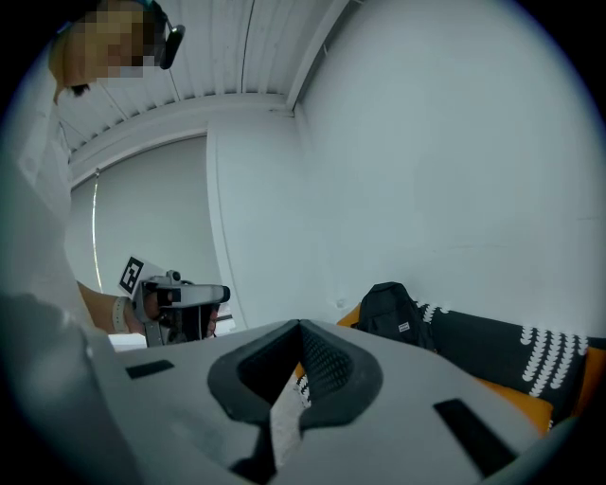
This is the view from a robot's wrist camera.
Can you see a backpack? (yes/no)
Yes.
